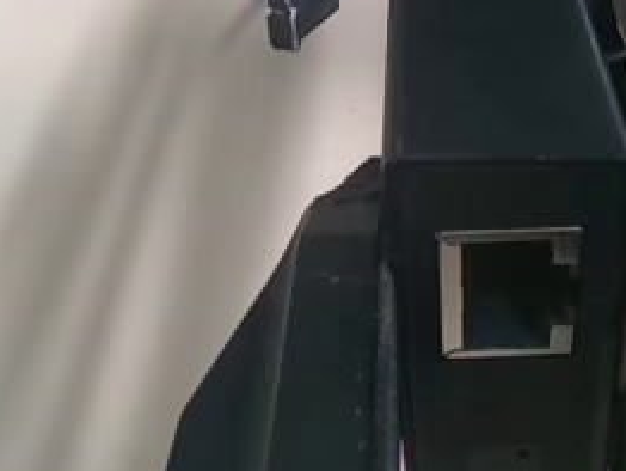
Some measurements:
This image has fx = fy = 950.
In the real scene, the small black box at (500, 118) and point (302, 398) are separated by 3.0 cm, point to point.
When the small black box at (500, 118) and point (39, 443) are compared by distance to the camera, the closer is the small black box at (500, 118).
Measured from the camera, point (302, 398) is 6.5 cm away.
Point (572, 185) sits 7.6 cm from the camera.
Relative to the camera, point (17, 125) sits at a depth of 27.7 cm.
Point (3, 383) has a depth from the camera of 21.6 cm.
